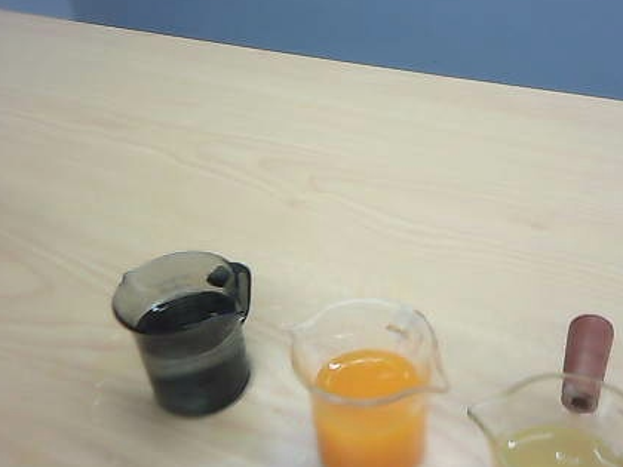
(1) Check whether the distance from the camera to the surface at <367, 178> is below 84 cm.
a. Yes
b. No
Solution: a
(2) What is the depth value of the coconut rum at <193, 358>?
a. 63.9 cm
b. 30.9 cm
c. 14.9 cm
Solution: b
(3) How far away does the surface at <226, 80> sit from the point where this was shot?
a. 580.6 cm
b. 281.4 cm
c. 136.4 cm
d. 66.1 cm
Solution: d
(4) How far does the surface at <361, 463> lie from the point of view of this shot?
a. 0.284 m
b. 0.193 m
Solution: a
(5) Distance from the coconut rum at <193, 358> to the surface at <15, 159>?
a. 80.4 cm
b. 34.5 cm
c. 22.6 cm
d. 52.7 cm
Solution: b
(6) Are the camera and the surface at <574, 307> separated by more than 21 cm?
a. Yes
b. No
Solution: a
